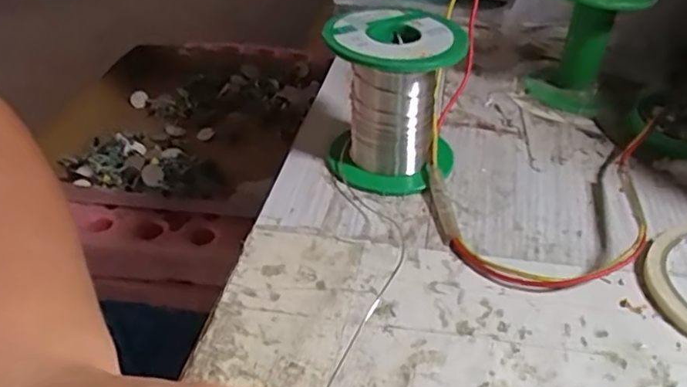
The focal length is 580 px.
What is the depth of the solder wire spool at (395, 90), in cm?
30.2
